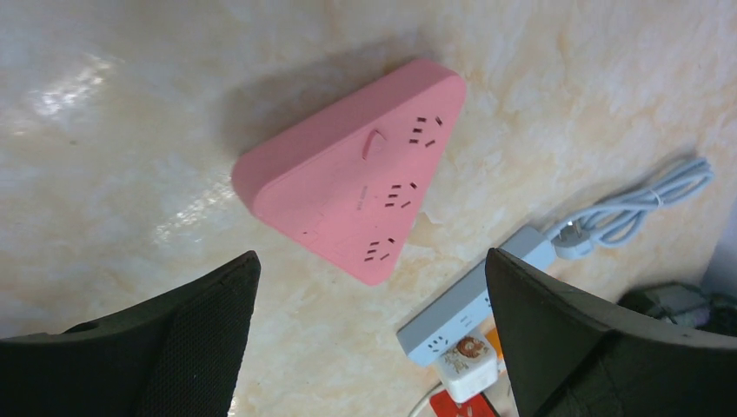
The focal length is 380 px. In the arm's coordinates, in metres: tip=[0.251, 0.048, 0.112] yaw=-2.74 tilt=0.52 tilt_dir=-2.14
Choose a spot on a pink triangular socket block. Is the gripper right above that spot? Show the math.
Pink triangular socket block: at (331, 182)
Where the gripper would land: (326, 190)
Offset right in the picture ≈ 0.003 m
Offset up in the picture ≈ 0.004 m
Picture right, in the arm's axes = (cos(yaw), sin(yaw)) = (cos(-2.74), sin(-2.74)) = (-0.920, -0.391)
Picture up, in the arm's axes = (-sin(yaw), cos(yaw)) = (0.391, -0.920)
Move = offset right × picture right + offset up × picture up = 0.003 × (-0.920, -0.391) + 0.004 × (0.391, -0.920) = (-0.001, -0.005) m
New position = tip + move = (0.251, 0.048) + (-0.001, -0.005) = (0.250, 0.043) m
Distance to move = √((-0.001)² + (-0.005)²) = 0.005 m
Lined up (within 0.02 m)? 0.005 < 0.02, so yes
